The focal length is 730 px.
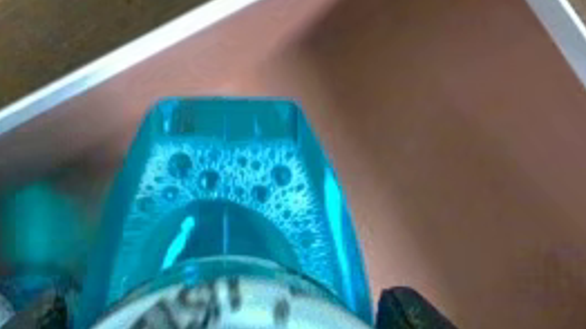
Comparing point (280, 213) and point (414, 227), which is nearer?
point (280, 213)

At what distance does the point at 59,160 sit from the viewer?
0.746 ft

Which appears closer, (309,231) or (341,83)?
(309,231)

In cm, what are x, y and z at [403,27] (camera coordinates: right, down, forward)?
(3.8, -4.8, 25.4)

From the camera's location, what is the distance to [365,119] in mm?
262

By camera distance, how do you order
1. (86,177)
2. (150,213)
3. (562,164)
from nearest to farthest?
(150,213), (562,164), (86,177)

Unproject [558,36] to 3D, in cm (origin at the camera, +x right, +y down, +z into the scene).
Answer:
(6.5, -3.2, 18.3)

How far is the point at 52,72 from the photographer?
0.254m

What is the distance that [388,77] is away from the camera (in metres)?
0.264

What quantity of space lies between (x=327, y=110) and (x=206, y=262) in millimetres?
181

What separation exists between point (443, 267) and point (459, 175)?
0.105 ft

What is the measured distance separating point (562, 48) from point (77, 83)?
0.119 m

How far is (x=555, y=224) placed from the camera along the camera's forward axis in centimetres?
24.2

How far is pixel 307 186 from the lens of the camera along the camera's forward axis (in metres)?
0.095

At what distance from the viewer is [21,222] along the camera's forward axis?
237 mm

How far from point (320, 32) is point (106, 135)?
0.084 m

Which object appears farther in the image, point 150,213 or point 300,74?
point 300,74

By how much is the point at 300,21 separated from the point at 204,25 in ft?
0.214

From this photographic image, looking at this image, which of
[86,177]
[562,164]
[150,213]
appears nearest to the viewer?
[150,213]

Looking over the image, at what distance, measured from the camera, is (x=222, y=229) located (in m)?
0.088

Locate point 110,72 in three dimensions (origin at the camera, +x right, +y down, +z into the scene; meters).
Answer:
(-0.044, -0.022, 0.169)

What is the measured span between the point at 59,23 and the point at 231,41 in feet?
0.286

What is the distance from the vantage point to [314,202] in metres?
0.094
